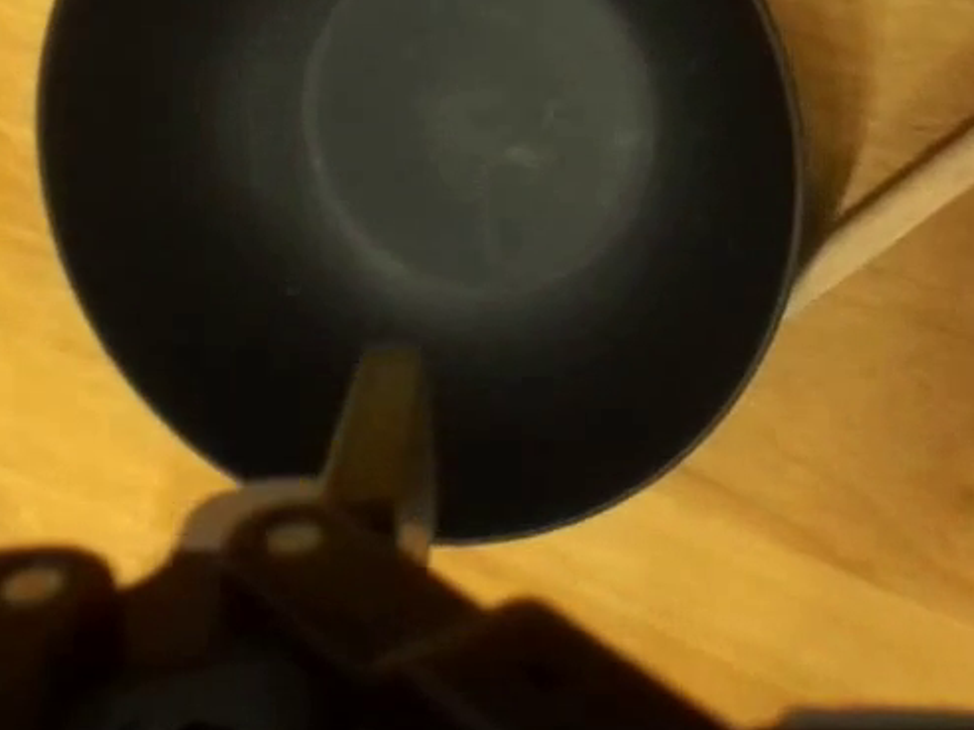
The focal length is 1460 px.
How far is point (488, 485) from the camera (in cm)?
35.0
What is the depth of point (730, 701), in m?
0.409
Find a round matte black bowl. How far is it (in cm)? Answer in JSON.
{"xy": [425, 121], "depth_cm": 37.7}
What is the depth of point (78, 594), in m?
0.106
